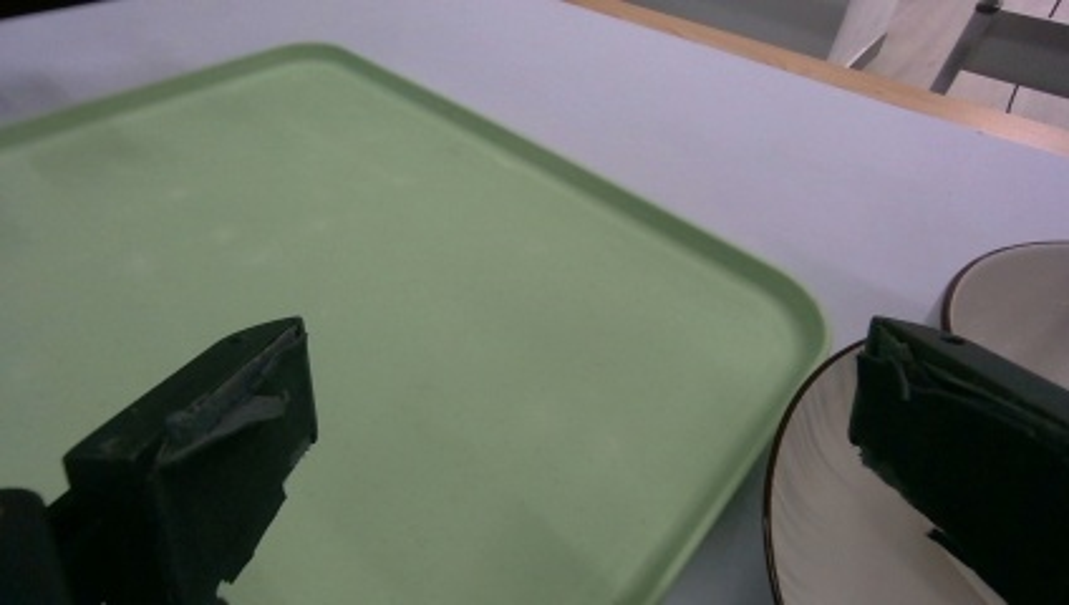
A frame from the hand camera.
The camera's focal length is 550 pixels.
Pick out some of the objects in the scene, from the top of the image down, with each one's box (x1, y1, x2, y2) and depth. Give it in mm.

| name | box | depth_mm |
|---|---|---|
| gray chair | [930, 0, 1069, 98] | 1221 |
| green tray | [0, 45, 827, 605] | 195 |
| white bowl | [943, 242, 1069, 388] | 149 |
| white bowl | [764, 345, 1003, 605] | 150 |

